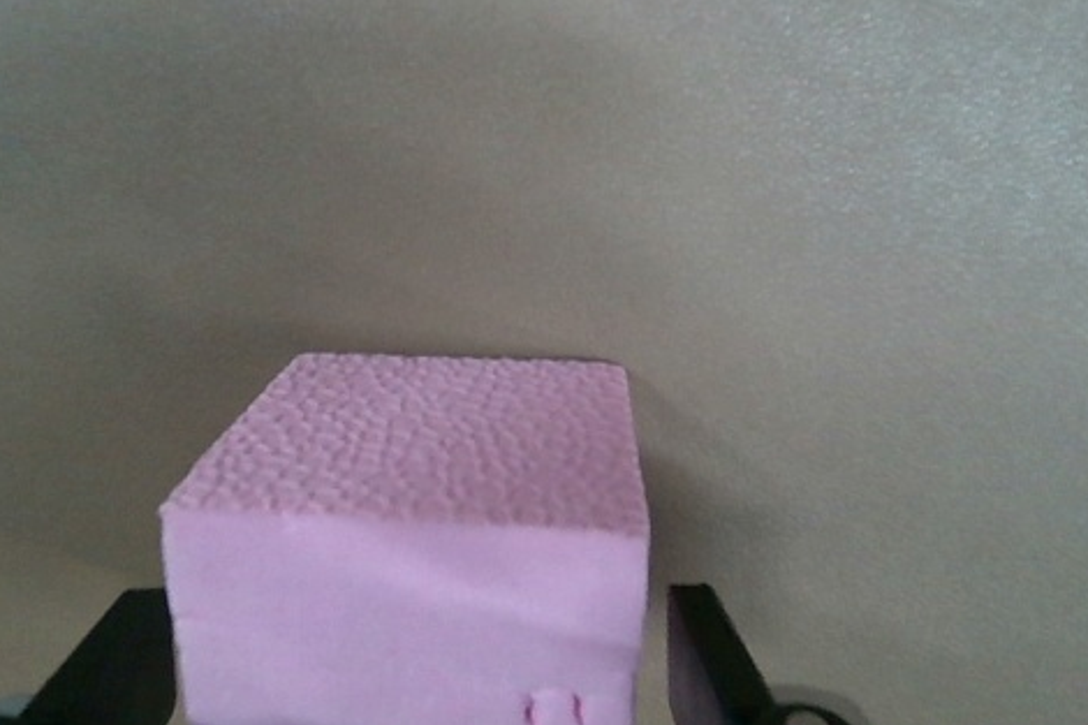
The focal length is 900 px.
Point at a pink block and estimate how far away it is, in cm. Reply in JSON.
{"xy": [410, 545], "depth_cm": 10.2}
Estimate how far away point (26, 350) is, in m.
0.171
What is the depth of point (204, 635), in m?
0.107
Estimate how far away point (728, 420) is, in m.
0.158
